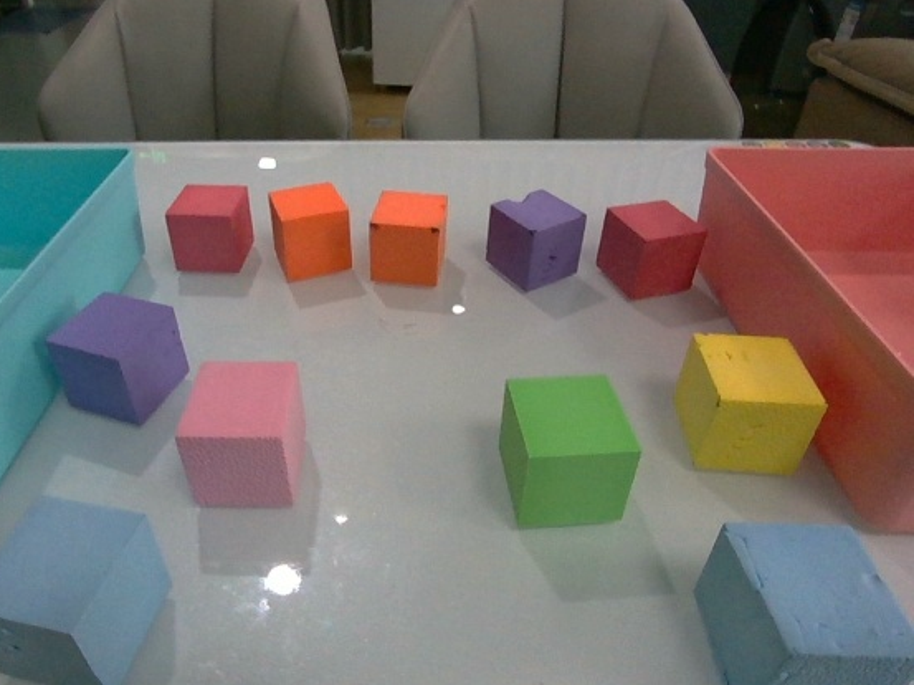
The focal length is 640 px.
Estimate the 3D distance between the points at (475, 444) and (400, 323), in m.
0.14
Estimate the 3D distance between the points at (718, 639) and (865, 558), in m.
0.08
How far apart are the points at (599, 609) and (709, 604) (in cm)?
5.4
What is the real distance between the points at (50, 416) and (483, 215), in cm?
37.4
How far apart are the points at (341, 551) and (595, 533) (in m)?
0.15
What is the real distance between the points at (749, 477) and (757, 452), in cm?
2.0
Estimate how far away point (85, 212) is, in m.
0.48
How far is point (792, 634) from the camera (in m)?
0.26
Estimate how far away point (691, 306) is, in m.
0.55
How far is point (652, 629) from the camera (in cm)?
34.9
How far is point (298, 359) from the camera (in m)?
0.50
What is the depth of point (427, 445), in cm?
45.8
